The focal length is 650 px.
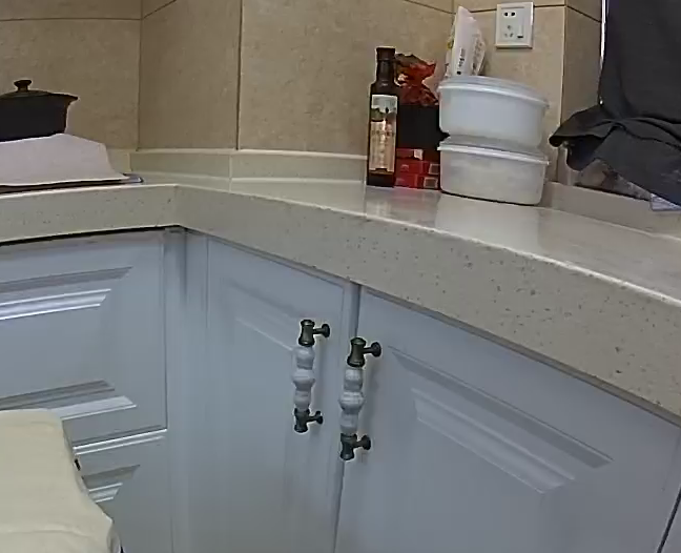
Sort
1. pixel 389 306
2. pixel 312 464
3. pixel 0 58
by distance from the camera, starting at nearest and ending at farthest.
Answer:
pixel 389 306 → pixel 312 464 → pixel 0 58

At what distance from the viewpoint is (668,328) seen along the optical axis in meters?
0.32

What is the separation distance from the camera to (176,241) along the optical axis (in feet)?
2.97

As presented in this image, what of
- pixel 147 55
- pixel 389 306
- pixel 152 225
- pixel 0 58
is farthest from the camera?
pixel 147 55

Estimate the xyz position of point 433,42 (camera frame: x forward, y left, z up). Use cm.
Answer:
(119.3, -18.6, 46.1)

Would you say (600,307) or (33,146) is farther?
(33,146)

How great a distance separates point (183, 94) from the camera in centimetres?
116.9

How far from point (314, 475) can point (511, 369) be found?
30.9cm

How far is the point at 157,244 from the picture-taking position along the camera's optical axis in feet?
2.92

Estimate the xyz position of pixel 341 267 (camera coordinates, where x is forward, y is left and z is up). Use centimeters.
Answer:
(57.7, -0.1, 0.8)

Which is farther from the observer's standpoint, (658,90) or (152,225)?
(658,90)

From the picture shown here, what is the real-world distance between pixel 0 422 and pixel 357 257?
34.5 cm

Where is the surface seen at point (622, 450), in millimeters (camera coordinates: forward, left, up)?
(374, -182, -100)

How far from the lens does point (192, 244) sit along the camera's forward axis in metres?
0.90

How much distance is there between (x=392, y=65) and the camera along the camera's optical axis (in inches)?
40.44

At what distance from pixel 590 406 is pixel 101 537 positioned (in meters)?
0.33

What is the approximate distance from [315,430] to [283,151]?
1.766 feet

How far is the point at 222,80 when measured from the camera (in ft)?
3.39

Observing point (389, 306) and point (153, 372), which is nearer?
point (389, 306)

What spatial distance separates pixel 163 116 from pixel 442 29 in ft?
1.89

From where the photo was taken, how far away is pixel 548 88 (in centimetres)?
104.8

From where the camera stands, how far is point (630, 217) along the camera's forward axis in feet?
2.96

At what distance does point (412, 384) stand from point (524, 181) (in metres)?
0.55
